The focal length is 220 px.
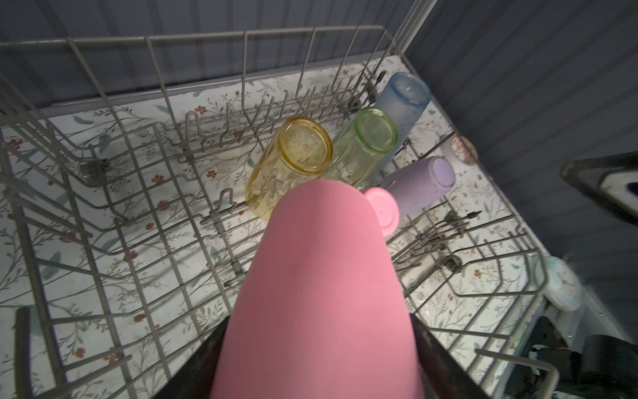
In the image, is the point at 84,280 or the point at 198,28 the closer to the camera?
the point at 84,280

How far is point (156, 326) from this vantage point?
0.915 ft

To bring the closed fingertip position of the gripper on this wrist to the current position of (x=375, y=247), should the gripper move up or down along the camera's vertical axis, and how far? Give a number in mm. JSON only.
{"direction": "up", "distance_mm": 32}

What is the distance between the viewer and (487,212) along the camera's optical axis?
1.825 feet

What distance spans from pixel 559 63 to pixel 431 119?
0.254m

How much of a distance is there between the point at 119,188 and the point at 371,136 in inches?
14.13

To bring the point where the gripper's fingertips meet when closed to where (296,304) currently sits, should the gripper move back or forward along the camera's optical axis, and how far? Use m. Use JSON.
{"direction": "back", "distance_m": 0.027}

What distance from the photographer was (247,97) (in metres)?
0.455

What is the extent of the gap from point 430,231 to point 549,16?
478 millimetres

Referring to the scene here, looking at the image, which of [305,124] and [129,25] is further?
[129,25]

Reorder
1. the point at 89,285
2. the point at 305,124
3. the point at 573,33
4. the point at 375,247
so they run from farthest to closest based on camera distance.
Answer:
the point at 573,33
the point at 89,285
the point at 305,124
the point at 375,247

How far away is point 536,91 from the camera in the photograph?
51.5 cm

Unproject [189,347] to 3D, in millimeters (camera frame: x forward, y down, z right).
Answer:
(281, 174, -163)

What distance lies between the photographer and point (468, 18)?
56.5 cm

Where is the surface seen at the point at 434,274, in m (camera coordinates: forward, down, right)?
(0.437, 0.137, 0.226)

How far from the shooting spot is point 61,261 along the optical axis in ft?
0.897

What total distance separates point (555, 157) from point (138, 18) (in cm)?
86.5

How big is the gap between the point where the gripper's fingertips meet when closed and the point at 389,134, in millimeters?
242

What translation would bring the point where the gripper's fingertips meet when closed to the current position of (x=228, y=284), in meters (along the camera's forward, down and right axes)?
(0.221, 0.061, -0.127)

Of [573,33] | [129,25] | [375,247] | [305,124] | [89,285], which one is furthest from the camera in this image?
[573,33]

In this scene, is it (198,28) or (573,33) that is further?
(573,33)

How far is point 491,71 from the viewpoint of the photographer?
1.856 feet

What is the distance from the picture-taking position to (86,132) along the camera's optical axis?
0.336 m

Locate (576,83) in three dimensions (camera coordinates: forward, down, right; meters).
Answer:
(0.464, -0.225, 0.533)

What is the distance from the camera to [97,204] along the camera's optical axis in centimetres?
30.7

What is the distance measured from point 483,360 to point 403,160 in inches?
15.42

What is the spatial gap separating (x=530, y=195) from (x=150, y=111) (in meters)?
0.889
